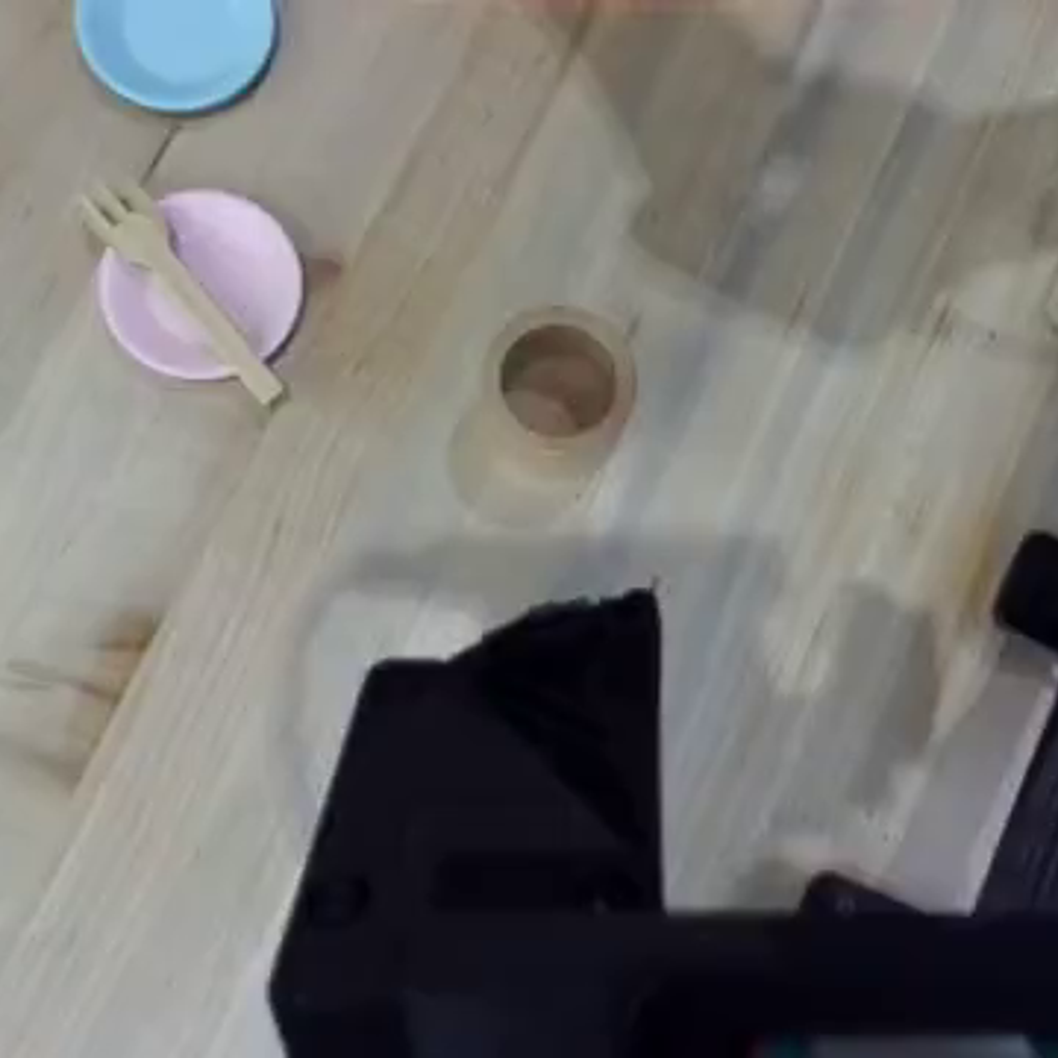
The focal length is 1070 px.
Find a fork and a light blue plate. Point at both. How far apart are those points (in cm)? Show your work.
Fork: at (124, 218), depth ≈ 43.2 cm
Light blue plate: at (177, 54), depth ≈ 45.1 cm
Difference in the image plane ≈ 7.6 cm
Depth difference = 45.1 - 43.2 = 1.9 cm
Total distance = √(difference in the image plane² + depth difference²) = √(7.6² + 1.9²) = 7.8 cm
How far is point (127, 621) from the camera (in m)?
0.428
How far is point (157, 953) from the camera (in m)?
0.417
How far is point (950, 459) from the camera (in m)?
0.480
